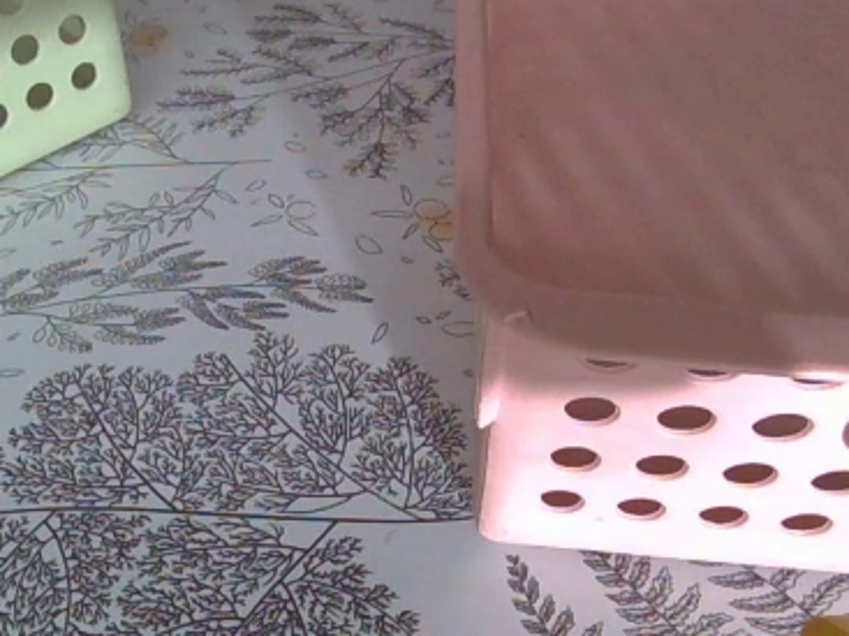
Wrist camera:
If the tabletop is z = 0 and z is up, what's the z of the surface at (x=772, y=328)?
It's 0.084m up.
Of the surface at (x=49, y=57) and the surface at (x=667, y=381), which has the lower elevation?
The surface at (x=49, y=57) is lower.
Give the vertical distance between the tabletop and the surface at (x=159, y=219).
Its height is 0.000m.
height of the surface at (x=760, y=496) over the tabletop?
It's 0.033m up.
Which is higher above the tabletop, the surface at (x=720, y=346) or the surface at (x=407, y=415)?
It's the surface at (x=720, y=346).
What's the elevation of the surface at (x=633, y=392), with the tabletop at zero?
It's 0.063m up.
